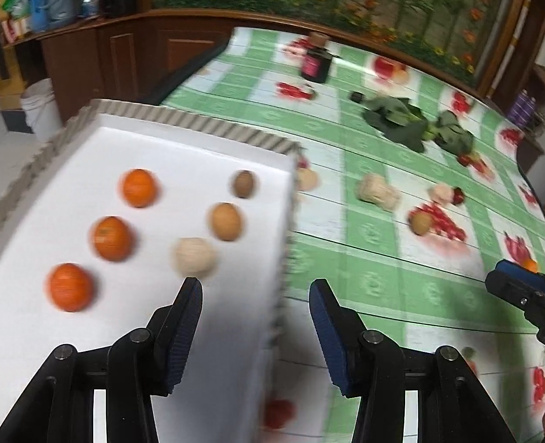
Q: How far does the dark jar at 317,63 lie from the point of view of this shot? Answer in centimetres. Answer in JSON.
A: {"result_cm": 41.3}
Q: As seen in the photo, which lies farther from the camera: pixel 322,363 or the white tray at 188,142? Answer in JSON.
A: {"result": "white tray at 188,142"}
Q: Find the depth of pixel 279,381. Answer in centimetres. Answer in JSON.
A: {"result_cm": 14.9}
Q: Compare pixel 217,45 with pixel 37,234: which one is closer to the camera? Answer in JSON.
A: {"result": "pixel 37,234"}
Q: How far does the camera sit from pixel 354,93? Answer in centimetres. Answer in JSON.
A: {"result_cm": 41.3}
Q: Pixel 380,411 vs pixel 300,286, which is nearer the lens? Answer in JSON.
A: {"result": "pixel 380,411"}
